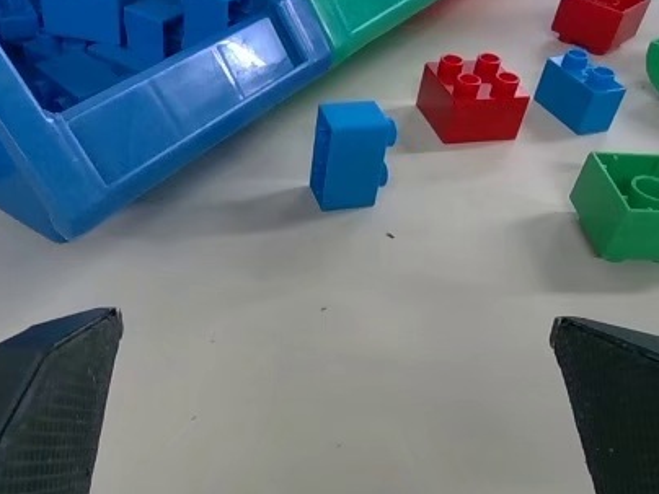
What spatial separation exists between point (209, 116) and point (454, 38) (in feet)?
0.598

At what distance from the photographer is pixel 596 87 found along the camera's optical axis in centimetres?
26.4

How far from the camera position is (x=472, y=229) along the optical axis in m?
0.220

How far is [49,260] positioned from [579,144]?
206 mm

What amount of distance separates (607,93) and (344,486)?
197mm

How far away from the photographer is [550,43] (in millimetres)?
337

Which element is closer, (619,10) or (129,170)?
(129,170)

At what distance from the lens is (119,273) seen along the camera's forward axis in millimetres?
191

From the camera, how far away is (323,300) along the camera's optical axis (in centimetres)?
18.9

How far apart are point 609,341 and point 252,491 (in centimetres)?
8.6

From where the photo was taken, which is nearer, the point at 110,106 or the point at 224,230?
the point at 110,106

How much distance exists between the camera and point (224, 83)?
20.1cm

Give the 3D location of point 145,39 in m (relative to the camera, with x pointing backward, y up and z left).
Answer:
(-0.243, 0.078, 0.069)

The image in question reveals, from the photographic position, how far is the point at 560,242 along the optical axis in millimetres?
218

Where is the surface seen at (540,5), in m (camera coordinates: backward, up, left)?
(-0.371, 0.134, -0.117)

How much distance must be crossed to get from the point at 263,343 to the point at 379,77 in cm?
16.5

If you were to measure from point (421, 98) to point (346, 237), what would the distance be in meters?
0.093

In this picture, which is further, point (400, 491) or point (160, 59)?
point (160, 59)

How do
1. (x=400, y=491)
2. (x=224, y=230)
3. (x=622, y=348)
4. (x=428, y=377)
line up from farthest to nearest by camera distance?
(x=224, y=230)
(x=428, y=377)
(x=400, y=491)
(x=622, y=348)

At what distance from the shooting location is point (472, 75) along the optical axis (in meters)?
0.255

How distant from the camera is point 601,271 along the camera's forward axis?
20.8cm

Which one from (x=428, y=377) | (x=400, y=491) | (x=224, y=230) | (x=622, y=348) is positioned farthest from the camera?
(x=224, y=230)

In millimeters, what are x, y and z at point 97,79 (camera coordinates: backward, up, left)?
(-236, 62, 86)
